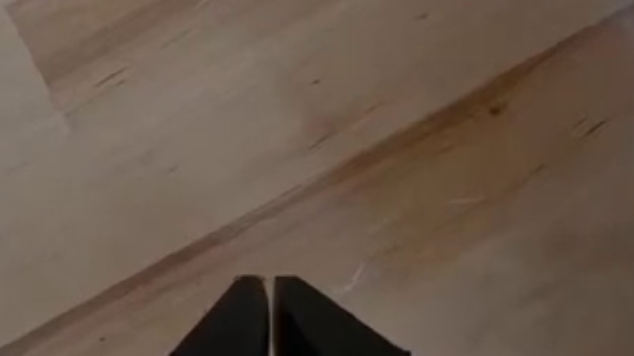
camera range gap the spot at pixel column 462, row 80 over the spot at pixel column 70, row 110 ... 3.4 cm
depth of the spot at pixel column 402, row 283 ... 21.6 cm
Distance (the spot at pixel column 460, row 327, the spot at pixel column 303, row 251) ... 5.8 cm
